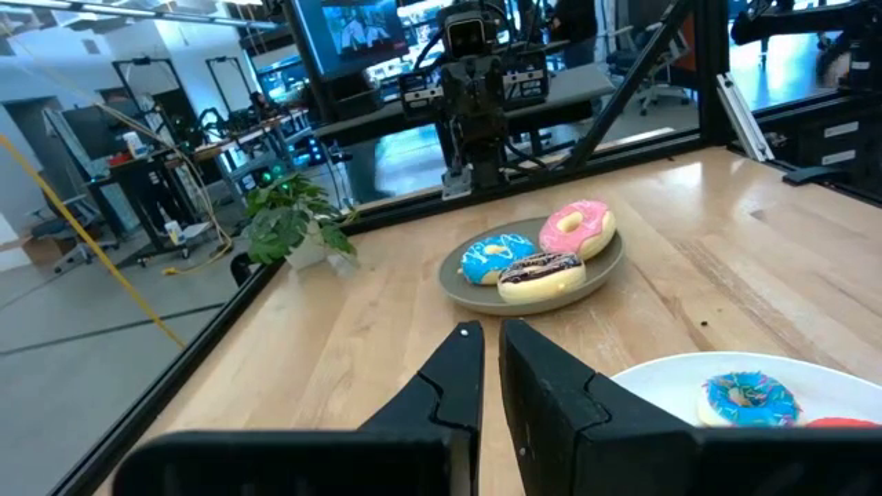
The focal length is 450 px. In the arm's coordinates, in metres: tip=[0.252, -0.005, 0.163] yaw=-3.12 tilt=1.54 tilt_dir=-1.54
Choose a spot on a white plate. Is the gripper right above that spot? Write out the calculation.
White plate: at (834, 394)
Where the gripper would land: below the picture
Gap right in the picture ≈ 0.167 m
Gap up in the picture ≈ 0.097 m
Picture right, in the arm's axes = (cos(yaw), sin(yaw)) = (cos(-3.12), sin(-3.12)) = (-1.000, -0.022)
Picture up, in the arm's axes = (-sin(yaw), cos(yaw)) = (0.022, -1.000)
Move = gap right * picture right + gap up * picture up = 0.167 * (-1.000, -0.022) + 0.097 * (0.022, -1.000) = (-0.165, -0.101) m
Target = tip + move = (0.252, -0.005) + (-0.165, -0.101) = (0.087, -0.106) m
Length of the move = sqrt((-0.165)^2 + (-0.101)^2) = 0.193 m
Lined up (within 0.02 m)? 0.193 >= 0.02, so no
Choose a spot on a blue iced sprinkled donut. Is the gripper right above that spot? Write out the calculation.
Blue iced sprinkled donut: at (751, 401)
Where the gripper would land: below the picture
Gap right in the picture ≈ 0.129 m
Gap up in the picture ≈ 0.105 m
Picture right, in the arm's axes = (cos(yaw), sin(yaw)) = (cos(-3.12), sin(-3.12)) = (-1.000, -0.022)
Picture up, in the arm's axes = (-sin(yaw), cos(yaw)) = (0.022, -1.000)
Move = gap right * picture right + gap up * picture up = 0.129 * (-1.000, -0.022) + 0.105 * (0.022, -1.000) = (-0.127, -0.108) m
Target = tip + move = (0.252, -0.005) + (-0.127, -0.108) = (0.125, -0.113) m
Length of the move = sqrt((-0.127)^2 + (-0.108)^2) = 0.167 m
Lined up (within 0.02 m)? 0.167 >= 0.02, so no
